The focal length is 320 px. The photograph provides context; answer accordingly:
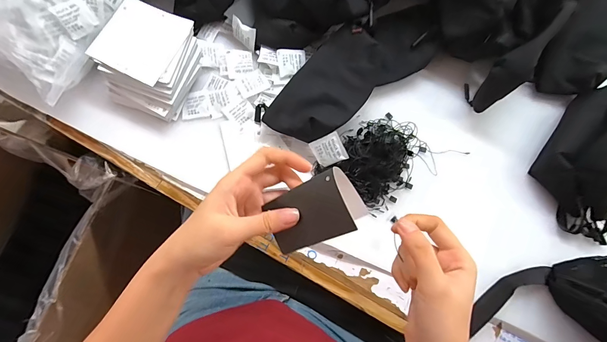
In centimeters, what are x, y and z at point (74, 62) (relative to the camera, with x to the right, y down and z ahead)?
(-30.0, -14.2, 42.5)

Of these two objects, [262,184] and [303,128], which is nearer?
[262,184]

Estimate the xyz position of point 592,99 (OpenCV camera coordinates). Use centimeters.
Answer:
(39.2, -9.7, 44.0)

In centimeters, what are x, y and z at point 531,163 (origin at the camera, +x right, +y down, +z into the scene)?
(32.1, -1.1, 45.6)

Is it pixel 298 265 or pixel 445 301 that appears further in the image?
pixel 298 265

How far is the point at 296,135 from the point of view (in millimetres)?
427

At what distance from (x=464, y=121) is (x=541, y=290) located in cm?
24.2

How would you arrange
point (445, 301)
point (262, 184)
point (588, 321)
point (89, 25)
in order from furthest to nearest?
point (89, 25) → point (588, 321) → point (262, 184) → point (445, 301)

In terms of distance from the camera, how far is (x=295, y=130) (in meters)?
0.422

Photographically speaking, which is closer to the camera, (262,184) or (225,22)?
(262,184)

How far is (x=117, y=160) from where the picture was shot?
1.503 feet

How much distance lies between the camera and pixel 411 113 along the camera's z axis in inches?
18.86

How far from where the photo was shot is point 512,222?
44.3cm

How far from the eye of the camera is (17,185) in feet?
2.833

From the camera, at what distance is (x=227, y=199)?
27.0 centimetres

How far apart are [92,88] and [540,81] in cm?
65.4

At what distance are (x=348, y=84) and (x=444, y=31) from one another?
0.154 m

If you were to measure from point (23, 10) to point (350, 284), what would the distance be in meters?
0.546

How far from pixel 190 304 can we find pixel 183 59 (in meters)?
0.335

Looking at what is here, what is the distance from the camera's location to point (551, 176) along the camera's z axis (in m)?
0.433

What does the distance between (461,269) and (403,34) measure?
14.05 inches

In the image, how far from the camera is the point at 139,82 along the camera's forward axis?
43.8 centimetres

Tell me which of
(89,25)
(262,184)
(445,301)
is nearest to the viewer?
(445,301)
